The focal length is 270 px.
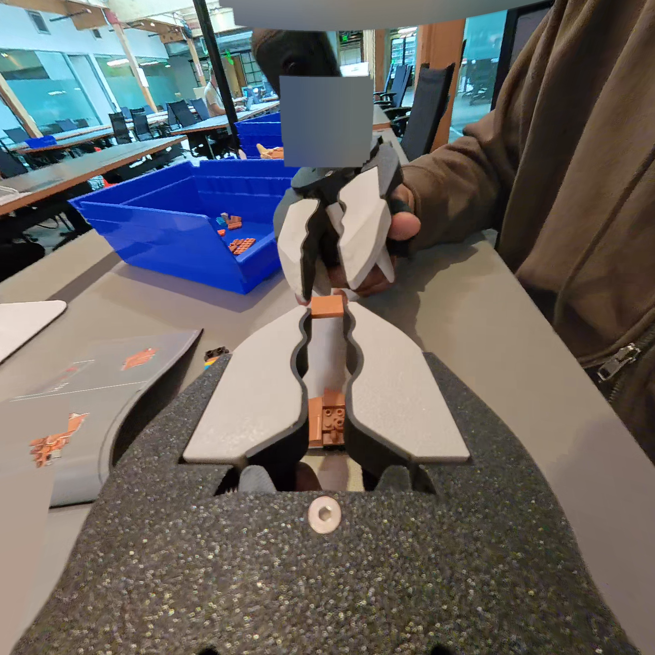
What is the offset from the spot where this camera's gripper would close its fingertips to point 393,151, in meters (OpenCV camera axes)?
(0.044, -0.106, 0.036)

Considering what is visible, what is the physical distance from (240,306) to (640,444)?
1.156 ft

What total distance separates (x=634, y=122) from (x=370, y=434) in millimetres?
270

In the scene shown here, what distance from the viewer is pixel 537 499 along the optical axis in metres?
0.055

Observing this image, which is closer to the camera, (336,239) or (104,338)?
(336,239)

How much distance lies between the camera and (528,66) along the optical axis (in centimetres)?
26.3

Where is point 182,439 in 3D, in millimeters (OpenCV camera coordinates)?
(-36, 27, 67)

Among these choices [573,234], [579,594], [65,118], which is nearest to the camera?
[579,594]

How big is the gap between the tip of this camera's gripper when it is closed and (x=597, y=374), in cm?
22.7

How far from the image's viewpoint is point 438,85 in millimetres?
813

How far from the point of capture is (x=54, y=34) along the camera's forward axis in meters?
4.793

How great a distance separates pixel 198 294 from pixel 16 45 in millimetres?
7870

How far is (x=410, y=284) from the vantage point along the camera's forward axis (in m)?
0.314

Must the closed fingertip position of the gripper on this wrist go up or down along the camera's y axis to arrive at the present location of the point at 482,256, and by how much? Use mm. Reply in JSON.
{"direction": "up", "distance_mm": 78}

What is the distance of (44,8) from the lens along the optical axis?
455.0cm

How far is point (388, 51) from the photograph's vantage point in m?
4.769

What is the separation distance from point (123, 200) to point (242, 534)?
1.785ft

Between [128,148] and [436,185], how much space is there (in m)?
3.196

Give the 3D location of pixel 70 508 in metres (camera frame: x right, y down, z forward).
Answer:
(-0.152, 0.107, 0.162)

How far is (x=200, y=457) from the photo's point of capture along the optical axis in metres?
0.063

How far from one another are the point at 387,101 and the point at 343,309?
4.987 meters

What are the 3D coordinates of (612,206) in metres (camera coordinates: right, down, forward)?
(0.199, -0.085, 0.192)

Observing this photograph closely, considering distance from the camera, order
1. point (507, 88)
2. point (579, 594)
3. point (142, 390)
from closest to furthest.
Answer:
point (579, 594), point (142, 390), point (507, 88)

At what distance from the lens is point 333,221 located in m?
0.214

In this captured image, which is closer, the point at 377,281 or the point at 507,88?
the point at 377,281

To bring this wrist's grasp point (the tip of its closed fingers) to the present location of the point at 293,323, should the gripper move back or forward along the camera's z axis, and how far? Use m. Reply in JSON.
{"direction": "back", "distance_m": 0.033}

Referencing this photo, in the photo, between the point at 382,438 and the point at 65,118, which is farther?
the point at 65,118
